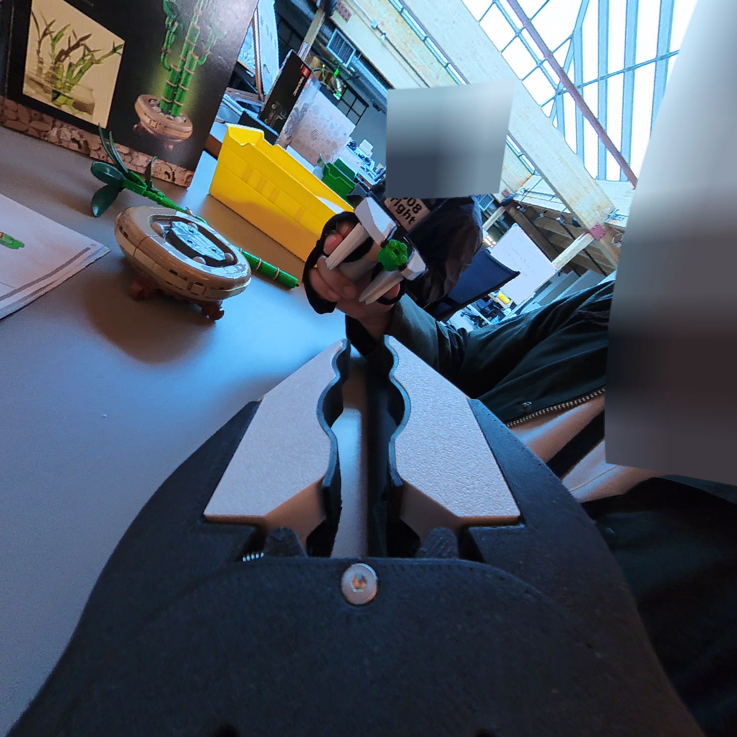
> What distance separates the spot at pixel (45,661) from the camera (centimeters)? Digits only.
11.0
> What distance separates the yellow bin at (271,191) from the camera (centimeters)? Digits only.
49.1
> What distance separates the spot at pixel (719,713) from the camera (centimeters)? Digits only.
15.2
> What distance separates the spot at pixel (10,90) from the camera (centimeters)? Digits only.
27.7
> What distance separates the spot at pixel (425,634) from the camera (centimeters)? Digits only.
4.5
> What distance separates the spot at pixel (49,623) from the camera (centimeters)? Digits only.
11.6
